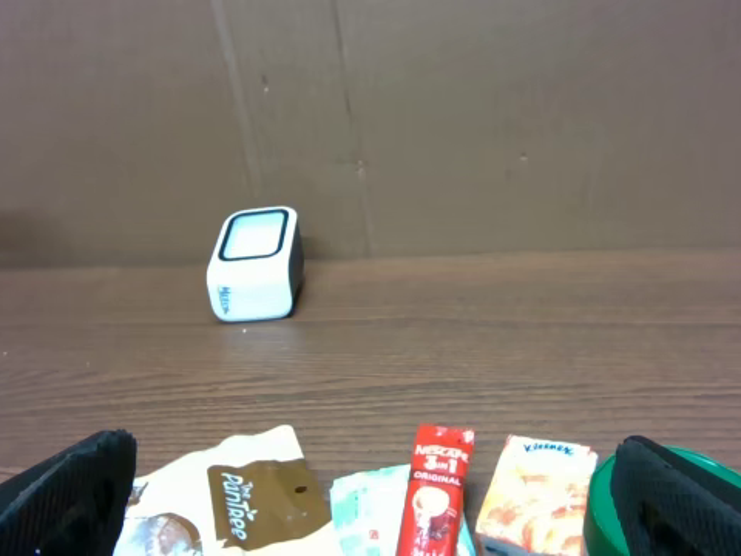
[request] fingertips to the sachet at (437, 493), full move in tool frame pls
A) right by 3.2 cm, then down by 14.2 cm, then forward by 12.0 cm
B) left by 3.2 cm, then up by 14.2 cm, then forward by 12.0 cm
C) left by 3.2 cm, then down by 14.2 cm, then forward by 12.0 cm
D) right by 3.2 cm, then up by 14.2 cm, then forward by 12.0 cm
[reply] A
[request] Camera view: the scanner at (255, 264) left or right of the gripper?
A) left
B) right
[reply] A
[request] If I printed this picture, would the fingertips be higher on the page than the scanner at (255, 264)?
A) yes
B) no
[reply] B
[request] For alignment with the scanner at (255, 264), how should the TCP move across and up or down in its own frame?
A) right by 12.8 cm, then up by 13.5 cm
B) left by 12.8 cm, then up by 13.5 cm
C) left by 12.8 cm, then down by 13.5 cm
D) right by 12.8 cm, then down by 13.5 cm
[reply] C
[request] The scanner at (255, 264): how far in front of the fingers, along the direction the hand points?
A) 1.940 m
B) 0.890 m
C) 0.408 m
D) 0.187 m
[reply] C
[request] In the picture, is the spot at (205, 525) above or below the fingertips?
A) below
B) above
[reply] A
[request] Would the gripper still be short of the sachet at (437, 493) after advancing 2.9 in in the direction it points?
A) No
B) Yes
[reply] B
